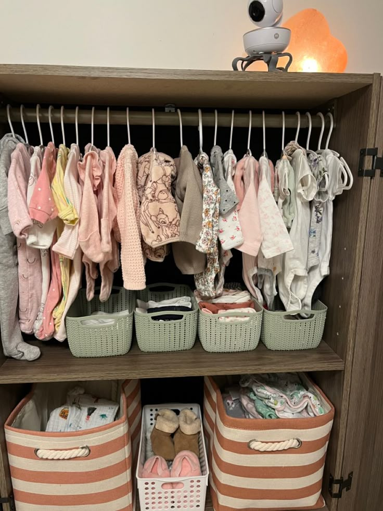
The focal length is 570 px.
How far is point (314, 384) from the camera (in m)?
1.63
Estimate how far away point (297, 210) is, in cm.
146.2
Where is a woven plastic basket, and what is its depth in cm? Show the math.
Position in the image: (166, 328)
Edges: (163, 351), (170, 284)
Size in pixels = sqrt((170 - 163)**2 + (351 - 284)**2) = 67 px
Actual size ~ 17.8 cm
Distance from the camera = focal length * actual size / size in pixels = 570 * 17.8 / 67 = 151.4 cm
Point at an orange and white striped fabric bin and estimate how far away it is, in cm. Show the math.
Position in the image: (265, 457)
Edges: (207, 443), (322, 472)
Size in pixels = sqrt((322 - 207)**2 + (472 - 443)**2) = 119 px
Actual size ~ 31.0 cm
Distance from the camera = focal length * actual size / size in pixels = 570 * 31.0 / 119 = 148.5 cm
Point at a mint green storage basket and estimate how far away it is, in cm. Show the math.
Position in the image: (104, 333)
Edges: (70, 349), (134, 298)
Size in pixels = sqrt((134 - 70)**2 + (349 - 298)**2) = 82 px
Actual size ~ 21.2 cm
Distance from the camera = focal length * actual size / size in pixels = 570 * 21.2 / 82 = 147.4 cm
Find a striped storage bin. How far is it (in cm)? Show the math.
Position in the image: (74, 453)
Edges: (11, 472), (139, 434)
Size in pixels = sqrt((139 - 11)**2 + (472 - 434)**2) = 134 px
Actual size ~ 34.1 cm
Distance from the camera = focal length * actual size / size in pixels = 570 * 34.1 / 134 = 145.1 cm
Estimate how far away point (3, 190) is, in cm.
134.0
